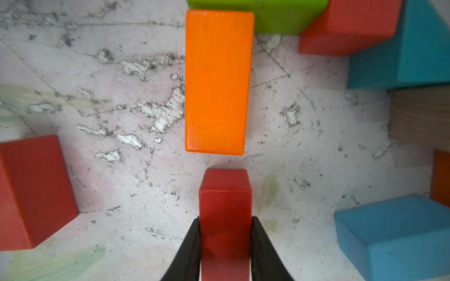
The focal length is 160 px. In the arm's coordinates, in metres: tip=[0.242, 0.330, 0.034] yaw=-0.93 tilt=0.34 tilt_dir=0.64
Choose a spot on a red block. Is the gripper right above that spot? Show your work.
Red block: pixel (38, 206)
Where the gripper would land: (223, 228)
Offset right in the image ≈ -0.114 m
Offset up in the image ≈ 0.010 m
Image right, in the arm's axes = (cos(yaw), sin(yaw)) = (cos(-0.93), sin(-0.93)) = (0.598, -0.802)
Image up, in the arm's axes = (-sin(yaw), cos(yaw)) = (0.802, 0.598)
Move = offset right × image right + offset up × image up = -0.114 × (0.598, -0.802) + 0.010 × (0.802, 0.598) = (-0.060, 0.097) m
Goal = tip + move = (0.242, 0.330) + (-0.060, 0.097) = (0.182, 0.427) m
Distance to move = √((-0.060)² + 0.097²) = 0.114 m
Lined up (within 0.02 m)? 0.114 ≥ 0.02, so no
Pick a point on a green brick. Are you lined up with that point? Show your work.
Green brick: pixel (282, 16)
Where the gripper would land: (223, 228)
Offset right in the image ≈ 0.027 m
Offset up in the image ≈ 0.106 m
Image right, in the arm's axes = (cos(yaw), sin(yaw)) = (cos(-0.93), sin(-0.93)) = (0.598, -0.802)
Image up, in the arm's axes = (-sin(yaw), cos(yaw)) = (0.802, 0.598)
Move = offset right × image right + offset up × image up = 0.027 × (0.598, -0.802) + 0.106 × (0.802, 0.598) = (0.101, 0.042) m
Goal = tip + move = (0.242, 0.330) + (0.101, 0.042) = (0.343, 0.372) m
Distance to move = √(0.101² + 0.042²) = 0.109 m
Lined up (within 0.02 m)? 0.109 ≥ 0.02, so no
